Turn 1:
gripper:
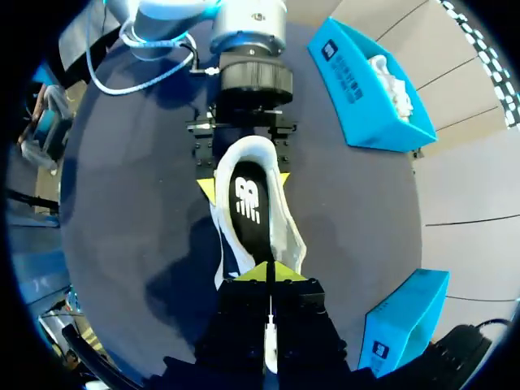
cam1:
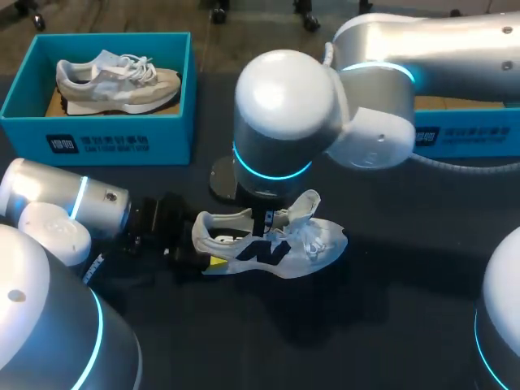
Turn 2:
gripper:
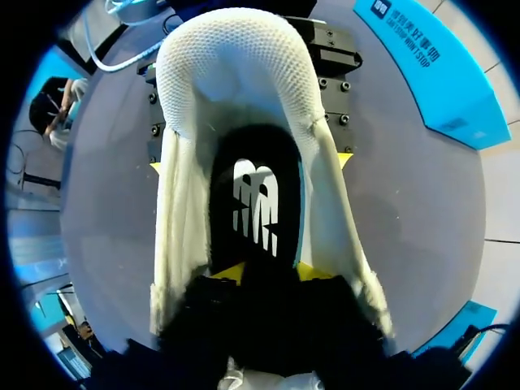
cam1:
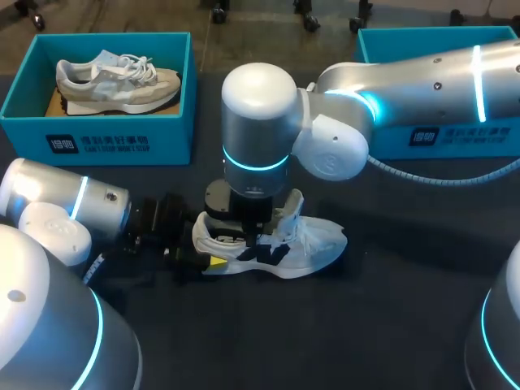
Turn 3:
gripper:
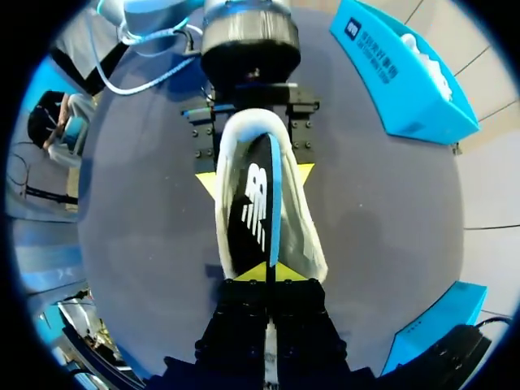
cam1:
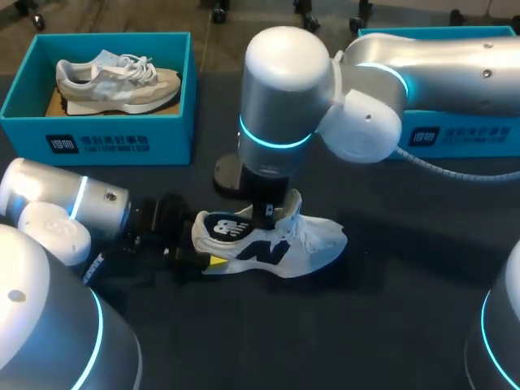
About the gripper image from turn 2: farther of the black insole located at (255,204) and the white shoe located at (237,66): The black insole.
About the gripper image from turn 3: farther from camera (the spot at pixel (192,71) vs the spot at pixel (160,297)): The spot at pixel (192,71).
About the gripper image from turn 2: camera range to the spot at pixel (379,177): 5.7 inches.
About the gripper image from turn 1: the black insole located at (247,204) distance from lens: 8.6 inches.
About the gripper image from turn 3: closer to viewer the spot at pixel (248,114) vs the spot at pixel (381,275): The spot at pixel (248,114).
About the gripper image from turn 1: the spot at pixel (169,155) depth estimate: 8.9 inches.
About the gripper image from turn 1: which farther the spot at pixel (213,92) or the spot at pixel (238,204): The spot at pixel (213,92).
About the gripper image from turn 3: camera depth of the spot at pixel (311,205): 8.6 inches.
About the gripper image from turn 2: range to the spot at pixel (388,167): 5.8 inches.
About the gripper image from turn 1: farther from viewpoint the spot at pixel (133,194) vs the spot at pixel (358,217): The spot at pixel (358,217).
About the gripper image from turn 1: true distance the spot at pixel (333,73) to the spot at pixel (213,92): 11.1 inches.
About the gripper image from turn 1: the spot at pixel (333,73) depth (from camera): 12.2 inches.
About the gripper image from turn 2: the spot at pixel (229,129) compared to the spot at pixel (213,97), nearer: The spot at pixel (213,97).
